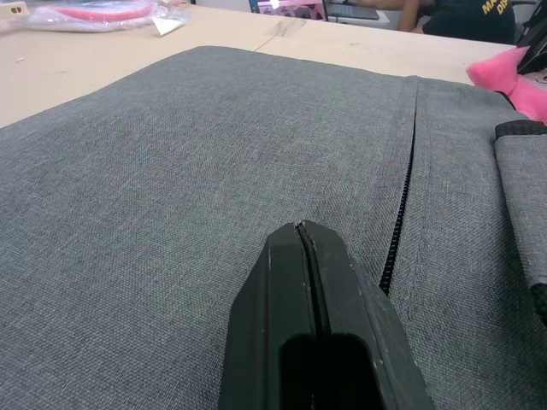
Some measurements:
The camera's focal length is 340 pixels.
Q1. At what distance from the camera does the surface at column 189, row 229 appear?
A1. The depth is 11.1 cm.

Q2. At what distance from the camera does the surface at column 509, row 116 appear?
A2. The depth is 20.5 cm.

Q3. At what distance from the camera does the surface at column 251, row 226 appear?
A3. The depth is 11.1 cm.

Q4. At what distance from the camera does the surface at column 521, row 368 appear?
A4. The depth is 7.7 cm.

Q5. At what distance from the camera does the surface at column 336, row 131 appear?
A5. The depth is 16.2 cm.

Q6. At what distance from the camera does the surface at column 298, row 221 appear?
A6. The depth is 11.3 cm.

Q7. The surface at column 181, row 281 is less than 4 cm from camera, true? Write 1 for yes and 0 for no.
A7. 0

